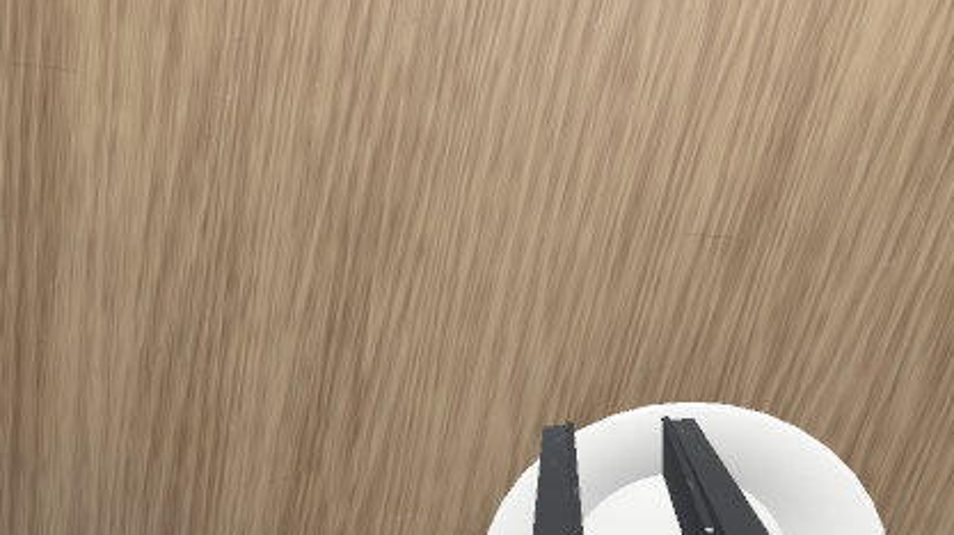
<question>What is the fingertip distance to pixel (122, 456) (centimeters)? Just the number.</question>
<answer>22.9</answer>
